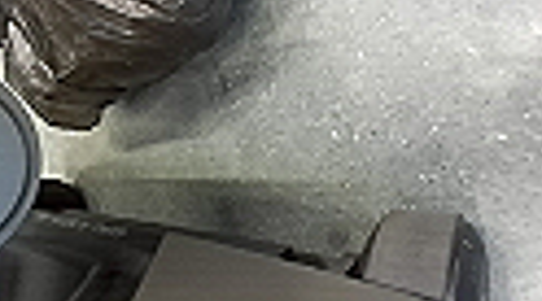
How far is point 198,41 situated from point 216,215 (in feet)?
0.729

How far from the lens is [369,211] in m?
0.388

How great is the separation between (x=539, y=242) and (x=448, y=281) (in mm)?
125

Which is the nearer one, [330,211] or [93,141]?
[330,211]

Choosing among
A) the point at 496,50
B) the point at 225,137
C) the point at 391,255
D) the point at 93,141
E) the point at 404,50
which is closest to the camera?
the point at 391,255

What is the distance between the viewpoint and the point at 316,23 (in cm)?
38.3

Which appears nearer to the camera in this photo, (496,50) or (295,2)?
(496,50)

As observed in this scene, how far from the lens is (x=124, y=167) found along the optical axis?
22.65 inches

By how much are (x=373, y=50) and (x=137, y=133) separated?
1.125ft

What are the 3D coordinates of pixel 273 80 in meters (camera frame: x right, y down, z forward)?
(0.002, -0.074, 0.419)

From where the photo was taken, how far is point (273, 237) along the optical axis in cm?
45.4

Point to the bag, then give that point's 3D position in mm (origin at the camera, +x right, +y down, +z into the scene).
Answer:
[120,19], at (-132, -115, 340)

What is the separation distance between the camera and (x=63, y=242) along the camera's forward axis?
33.4 cm

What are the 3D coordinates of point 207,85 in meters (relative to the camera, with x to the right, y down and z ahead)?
(-0.075, -0.078, 0.466)

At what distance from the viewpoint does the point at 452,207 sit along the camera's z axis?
34.8 centimetres

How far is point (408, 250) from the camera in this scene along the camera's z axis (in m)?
0.268

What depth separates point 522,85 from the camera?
0.309 metres

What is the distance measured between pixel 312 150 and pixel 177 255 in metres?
0.186
